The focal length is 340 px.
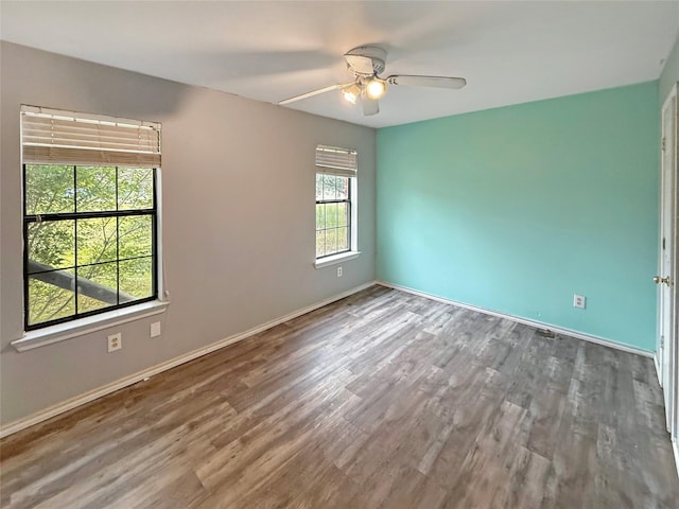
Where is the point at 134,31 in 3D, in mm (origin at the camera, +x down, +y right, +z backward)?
(-1245, -1145, -1878)

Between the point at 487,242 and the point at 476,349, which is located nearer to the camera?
the point at 476,349

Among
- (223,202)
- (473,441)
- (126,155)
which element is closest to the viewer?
(473,441)

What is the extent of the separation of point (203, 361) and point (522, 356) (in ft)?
9.37

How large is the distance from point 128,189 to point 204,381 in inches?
63.2

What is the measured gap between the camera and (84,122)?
90.3 inches

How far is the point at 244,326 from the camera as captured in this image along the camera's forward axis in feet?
11.3

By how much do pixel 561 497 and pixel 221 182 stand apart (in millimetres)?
3195

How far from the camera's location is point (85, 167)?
2.34 metres

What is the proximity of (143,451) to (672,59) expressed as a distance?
4.04 metres

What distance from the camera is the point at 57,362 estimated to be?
7.43 feet

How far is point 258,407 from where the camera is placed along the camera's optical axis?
2.33m

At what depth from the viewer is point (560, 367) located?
2.86 meters

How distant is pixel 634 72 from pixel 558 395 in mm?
2526

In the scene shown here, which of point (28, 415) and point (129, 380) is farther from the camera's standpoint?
point (129, 380)

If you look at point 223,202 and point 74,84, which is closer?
point 74,84

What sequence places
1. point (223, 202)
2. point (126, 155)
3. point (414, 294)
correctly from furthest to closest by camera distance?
1. point (414, 294)
2. point (223, 202)
3. point (126, 155)

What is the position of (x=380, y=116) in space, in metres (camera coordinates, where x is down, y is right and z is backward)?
(-1.67, 0.49, -4.05)

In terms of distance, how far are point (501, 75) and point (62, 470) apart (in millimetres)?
3869

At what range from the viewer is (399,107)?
3.63 m

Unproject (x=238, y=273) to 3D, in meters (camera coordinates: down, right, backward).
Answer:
(0.18, -1.00, -3.32)

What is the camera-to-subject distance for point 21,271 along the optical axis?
2100 millimetres

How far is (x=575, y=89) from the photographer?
3.02 metres
